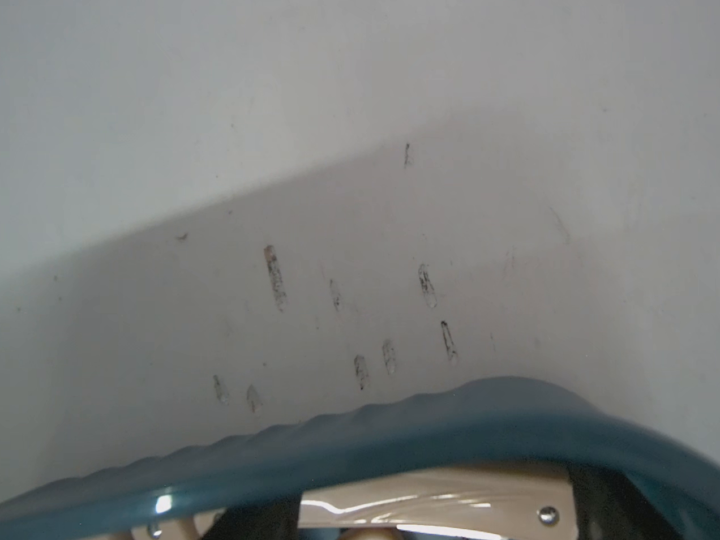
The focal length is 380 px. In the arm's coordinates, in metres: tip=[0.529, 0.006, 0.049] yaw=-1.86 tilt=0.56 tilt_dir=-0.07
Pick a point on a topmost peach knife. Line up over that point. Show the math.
Topmost peach knife: pixel (435, 508)
Going straight down, the gripper lands at: (430, 423)
Error right in the image ≈ 0.002 m
Error up in the image ≈ -0.016 m
Image right, in the arm's axes = (cos(yaw), sin(yaw)) = (cos(-1.86), sin(-1.86)) = (-0.285, -0.958)
Image up, in the arm's axes = (-sin(yaw), cos(yaw)) = (0.958, -0.285)
Move = error right × image right + error up × image up = 0.002 × (-0.285, -0.958) + (-0.016) × (0.958, -0.285) = (-0.016, 0.003) m
Target = tip + move = (0.529, 0.006) + (-0.016, 0.003) = (0.513, 0.009) m
Length of the move = √((-0.016)² + 0.003²) = 0.016 m
Lined up before moving (within 0.02 m)? 0.016 < 0.02, so yes
